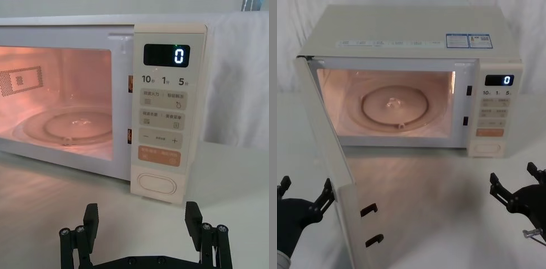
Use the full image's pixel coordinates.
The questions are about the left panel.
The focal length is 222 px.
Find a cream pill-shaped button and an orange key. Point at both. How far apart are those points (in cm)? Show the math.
Cream pill-shaped button: pixel (157, 183), depth ≈ 32.5 cm
Orange key: pixel (160, 156), depth ≈ 30.6 cm
Gap across the image ≈ 4.1 cm
Depth gap = 32.5 - 30.6 = 1.9 cm
Total distance = √(gap across the image² + depth gap²) = √(4.1² + 1.9²) = 4.5 cm
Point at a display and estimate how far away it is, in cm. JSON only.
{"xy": [166, 55], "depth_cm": 25.4}
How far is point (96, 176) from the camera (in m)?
0.409
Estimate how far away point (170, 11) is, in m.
0.729
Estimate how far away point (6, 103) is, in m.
0.504
